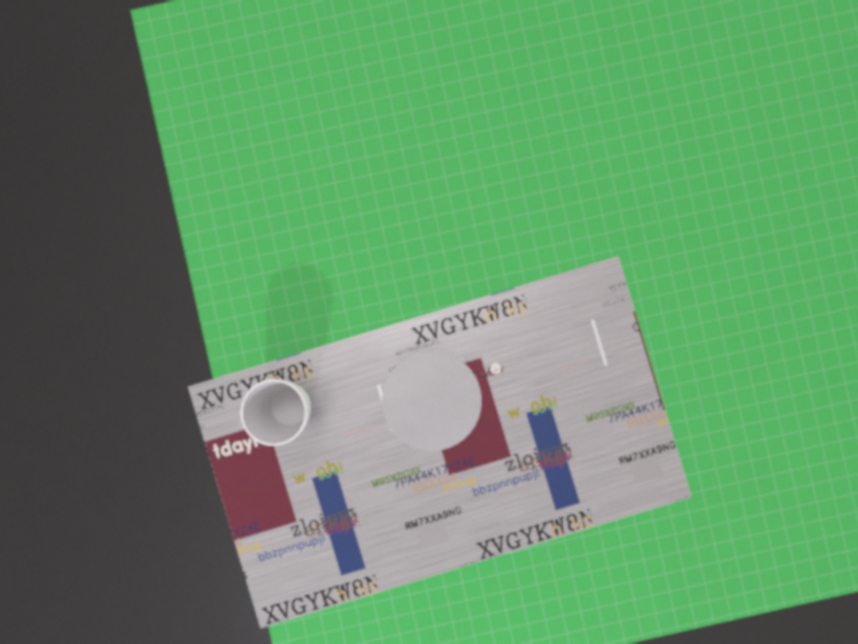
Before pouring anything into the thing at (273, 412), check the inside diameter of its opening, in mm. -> 57
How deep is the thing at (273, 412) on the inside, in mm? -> 87
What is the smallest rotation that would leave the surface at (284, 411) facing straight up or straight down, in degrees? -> 0
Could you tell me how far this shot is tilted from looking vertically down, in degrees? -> 2
